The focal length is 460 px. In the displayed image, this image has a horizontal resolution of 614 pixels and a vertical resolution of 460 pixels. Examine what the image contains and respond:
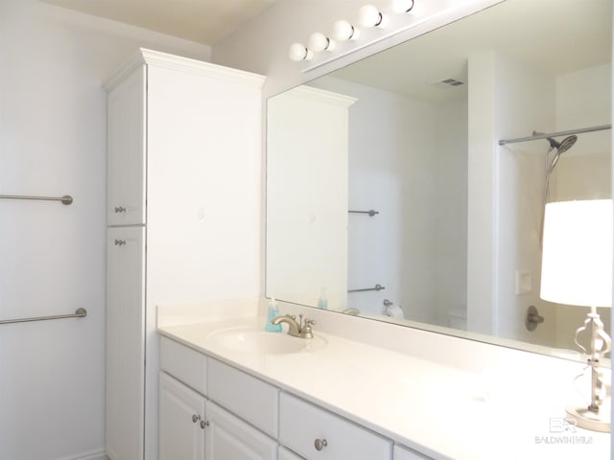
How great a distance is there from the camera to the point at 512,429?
994 millimetres

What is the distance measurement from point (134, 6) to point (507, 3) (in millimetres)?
1800

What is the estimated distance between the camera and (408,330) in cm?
163

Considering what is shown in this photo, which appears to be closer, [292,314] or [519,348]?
[519,348]

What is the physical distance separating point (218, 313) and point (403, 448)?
1396 mm

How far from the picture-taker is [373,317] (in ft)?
5.92

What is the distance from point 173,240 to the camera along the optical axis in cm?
209

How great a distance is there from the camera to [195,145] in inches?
84.4

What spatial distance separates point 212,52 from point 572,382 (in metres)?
2.50

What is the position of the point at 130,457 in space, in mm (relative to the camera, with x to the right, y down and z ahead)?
(-811, 1050, 2143)

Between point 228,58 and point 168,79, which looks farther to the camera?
point 228,58

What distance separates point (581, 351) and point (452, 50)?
3.27 feet

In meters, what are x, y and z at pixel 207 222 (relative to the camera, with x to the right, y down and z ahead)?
(-0.47, -0.03, 2.19)

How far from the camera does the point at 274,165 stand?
2348mm

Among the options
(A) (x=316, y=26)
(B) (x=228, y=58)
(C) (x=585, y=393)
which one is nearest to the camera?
(C) (x=585, y=393)

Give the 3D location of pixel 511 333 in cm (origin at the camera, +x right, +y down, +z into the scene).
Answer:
(59, 30, 135)

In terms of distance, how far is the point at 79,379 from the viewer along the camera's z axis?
2.40 m

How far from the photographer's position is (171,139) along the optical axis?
2080 millimetres

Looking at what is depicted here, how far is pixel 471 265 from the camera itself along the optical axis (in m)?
1.49

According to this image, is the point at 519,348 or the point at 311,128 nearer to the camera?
the point at 519,348

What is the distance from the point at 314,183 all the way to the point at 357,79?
21.0 inches

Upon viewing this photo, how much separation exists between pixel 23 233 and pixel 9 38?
3.06 feet

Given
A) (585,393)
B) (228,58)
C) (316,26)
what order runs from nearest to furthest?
1. (585,393)
2. (316,26)
3. (228,58)
